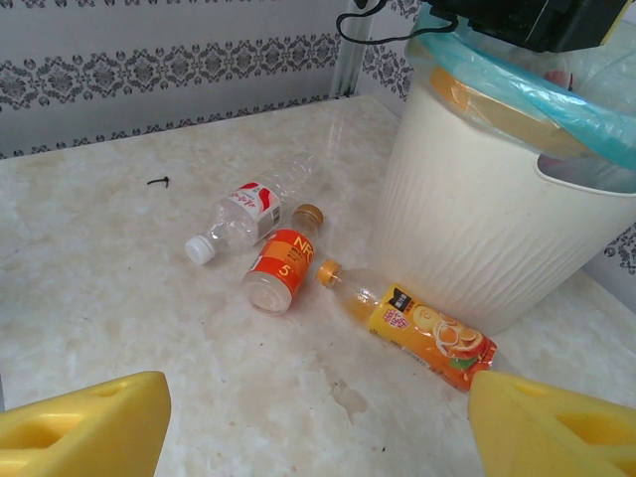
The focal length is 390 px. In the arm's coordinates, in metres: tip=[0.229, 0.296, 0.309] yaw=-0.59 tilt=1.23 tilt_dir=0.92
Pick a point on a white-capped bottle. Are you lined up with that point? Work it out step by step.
White-capped bottle: pixel (252, 211)
Where the gripper would land if lowered vertically: below the image
Gap right in the image: about -0.042 m
Gap up in the image: about 0.315 m
Image right, in the arm's axes = (cos(yaw), sin(yaw)) = (cos(-0.59), sin(-0.59)) = (0.831, -0.556)
Image up, in the arm's axes = (-sin(yaw), cos(yaw)) = (0.556, 0.831)
Move = gap right * image right + gap up * image up = -0.042 * (0.831, -0.556) + 0.315 * (0.556, 0.831) = (0.140, 0.285) m
Goal = tip + move = (0.229, 0.296) + (0.140, 0.285) = (0.369, 0.581) m
Length of the move = sqrt(0.140^2 + 0.285^2) = 0.318 m
Lined up (within 0.02 m)? 0.318 >= 0.02, so no
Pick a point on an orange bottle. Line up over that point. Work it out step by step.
Orange bottle: pixel (453, 348)
Where the gripper would land if lowered vertically: below the image
Gap right in the image: about 0.174 m
Gap up in the image: about 0.155 m
Image right, in the arm's axes = (cos(yaw), sin(yaw)) = (cos(-0.59), sin(-0.59)) = (0.831, -0.556)
Image up, in the arm's axes = (-sin(yaw), cos(yaw)) = (0.556, 0.831)
Move = gap right * image right + gap up * image up = 0.174 * (0.831, -0.556) + 0.155 * (0.556, 0.831) = (0.231, 0.032) m
Goal = tip + move = (0.229, 0.296) + (0.231, 0.032) = (0.460, 0.328) m
Length of the move = sqrt(0.231^2 + 0.032^2) = 0.233 m
Lined up before moving (within 0.02 m)? 0.233 >= 0.02, so no
